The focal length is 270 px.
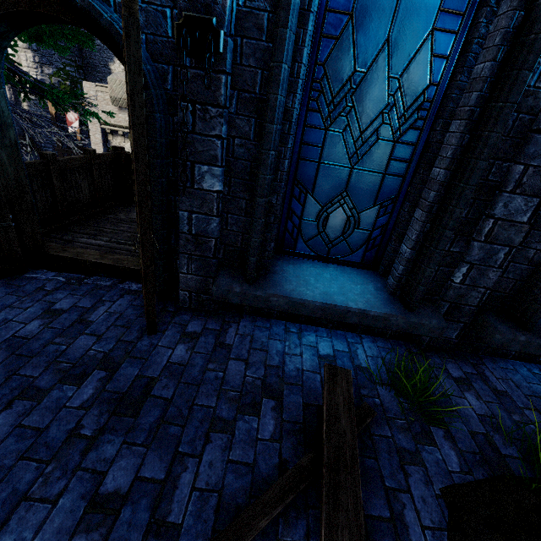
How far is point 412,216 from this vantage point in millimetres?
2980

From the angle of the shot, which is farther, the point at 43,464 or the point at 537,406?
the point at 537,406

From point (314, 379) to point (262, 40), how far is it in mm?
2997

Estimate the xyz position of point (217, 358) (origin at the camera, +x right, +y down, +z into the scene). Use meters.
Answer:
(-0.53, 0.89, 2.71)

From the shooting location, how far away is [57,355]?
8.07 feet

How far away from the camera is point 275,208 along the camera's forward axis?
2.70 metres

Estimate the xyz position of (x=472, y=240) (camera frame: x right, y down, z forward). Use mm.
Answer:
(2038, -303, 2734)

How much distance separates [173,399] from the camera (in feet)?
7.41

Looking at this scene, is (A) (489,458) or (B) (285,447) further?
(A) (489,458)

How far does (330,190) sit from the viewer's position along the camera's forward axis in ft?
9.93

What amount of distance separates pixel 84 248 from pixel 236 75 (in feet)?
11.0

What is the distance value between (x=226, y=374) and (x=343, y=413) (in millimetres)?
1091

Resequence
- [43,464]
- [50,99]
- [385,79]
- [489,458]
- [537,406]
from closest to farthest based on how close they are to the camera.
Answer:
[43,464] < [489,458] < [385,79] < [537,406] < [50,99]

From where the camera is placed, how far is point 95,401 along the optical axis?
7.04ft

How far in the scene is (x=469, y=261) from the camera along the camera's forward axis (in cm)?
279

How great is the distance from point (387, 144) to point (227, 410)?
2951 millimetres

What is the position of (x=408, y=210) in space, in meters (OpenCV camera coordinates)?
(1.51, -0.66, 2.95)

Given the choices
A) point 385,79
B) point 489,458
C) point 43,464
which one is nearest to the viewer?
point 43,464

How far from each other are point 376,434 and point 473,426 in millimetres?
997

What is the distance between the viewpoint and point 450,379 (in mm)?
2955

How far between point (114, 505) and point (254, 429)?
38.3 inches

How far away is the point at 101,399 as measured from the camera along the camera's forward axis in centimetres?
216

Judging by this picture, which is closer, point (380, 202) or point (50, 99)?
point (380, 202)
